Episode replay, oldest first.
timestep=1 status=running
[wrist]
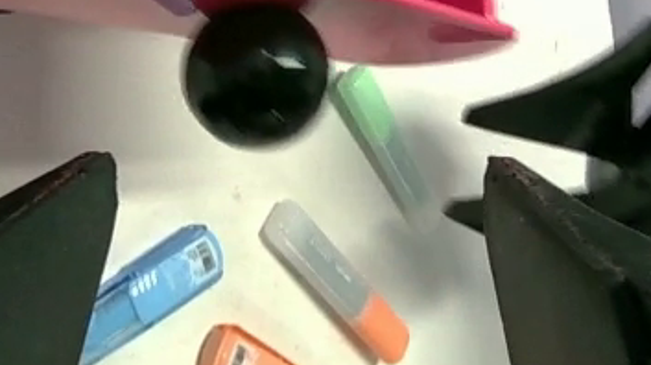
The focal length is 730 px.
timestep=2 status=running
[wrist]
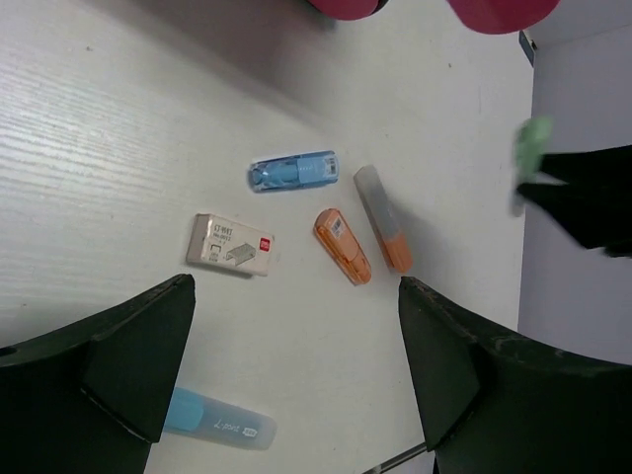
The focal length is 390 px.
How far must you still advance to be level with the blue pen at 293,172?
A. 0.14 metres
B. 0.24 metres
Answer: A. 0.14 metres
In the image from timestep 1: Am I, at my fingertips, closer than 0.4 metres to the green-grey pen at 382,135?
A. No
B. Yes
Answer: B. Yes
